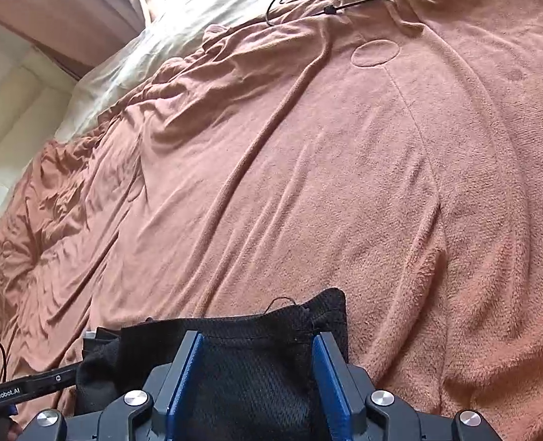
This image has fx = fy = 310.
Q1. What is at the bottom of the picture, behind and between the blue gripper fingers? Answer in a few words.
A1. a piece of black fabric

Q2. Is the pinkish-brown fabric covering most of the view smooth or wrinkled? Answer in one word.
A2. Wrinkled

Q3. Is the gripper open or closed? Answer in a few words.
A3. open, with fingers apart

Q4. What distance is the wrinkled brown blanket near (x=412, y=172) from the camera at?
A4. approx. 17.9 cm

